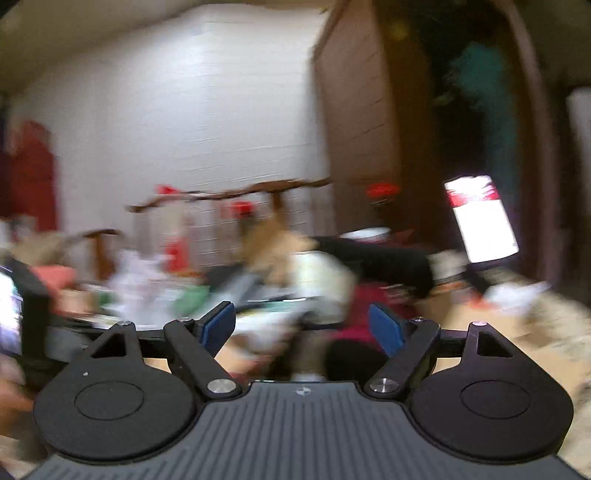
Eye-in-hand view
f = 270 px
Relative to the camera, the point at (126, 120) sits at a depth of 1.253 m.
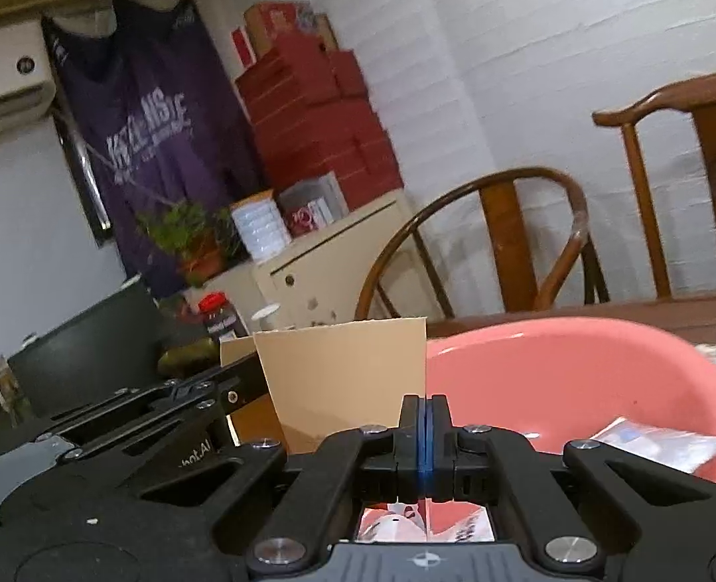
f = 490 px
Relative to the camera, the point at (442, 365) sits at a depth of 0.422 m.
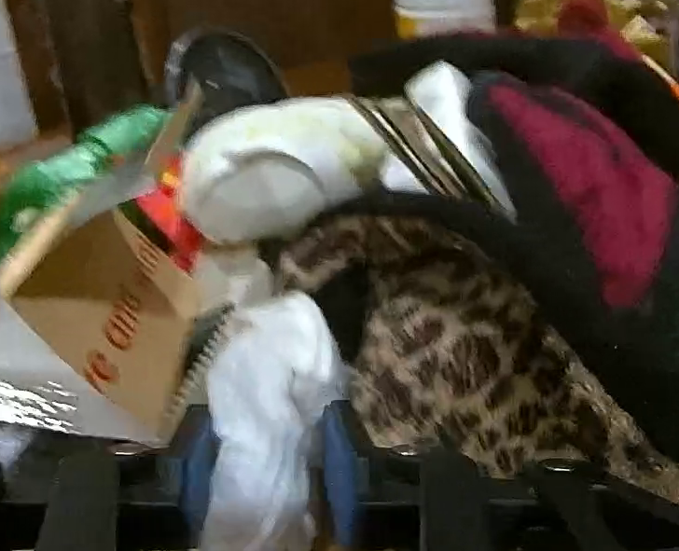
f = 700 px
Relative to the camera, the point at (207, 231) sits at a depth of 0.245 m.
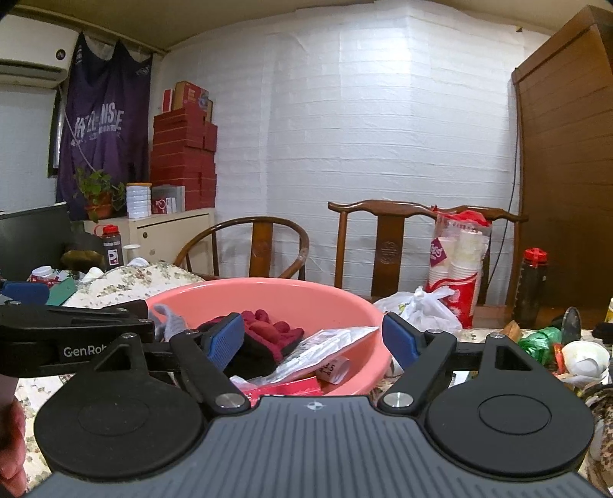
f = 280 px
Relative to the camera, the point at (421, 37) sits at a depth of 1.134 m.
